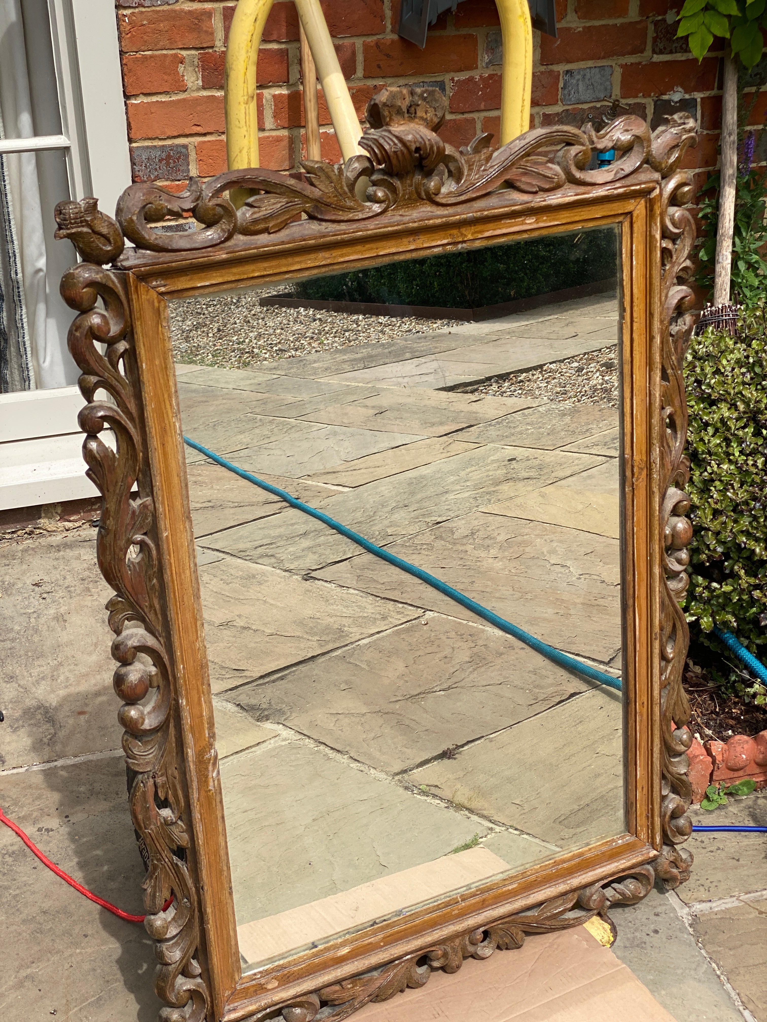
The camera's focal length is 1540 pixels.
Assess if the mirror glass is at a larger distance from the camera than the wooden garden stake.
=> No.
What's the distance from my viewpoint to the spot at pixel <745, 607>? Report lengths in feet. Answer in a sentence.
=> Along the camera's viewing axis, the spot at pixel <745, 607> is 7.2 feet out.
How far off is the spot at pixel <32, 813> from whoever took this picture? Report lengths in feet. Answer in a sentence.
=> As far as I can tell, the spot at pixel <32, 813> is 7.1 feet from the camera.
Could you estimate how far the spot at pixel <564, 466> is from the camera? Report lengths in feet. Answer in a sentence.
=> The distance from the camera to the spot at pixel <564, 466> is 5.7 feet.
Estimate the real-world distance between the spot at pixel <745, 607> and the mirror glass at <360, 636>. Report lengths in feet. Answer in a sentence.
=> The real-world distance between the spot at pixel <745, 607> and the mirror glass at <360, 636> is approximately 2.4 feet.
Camera-to-spot at pixel <759, 801> range? Report lengths in feet. Answer in a sentence.
=> The distance from the camera to the spot at pixel <759, 801> is 6.9 feet.
Estimate how far the spot at pixel <32, 813> lies from the wooden garden stake at <726, 181> in the physical scene. Report lengths in feet. Reply in plain English.
=> Straight-line distance, the wooden garden stake at <726, 181> to the spot at pixel <32, 813>: 6.5 feet.
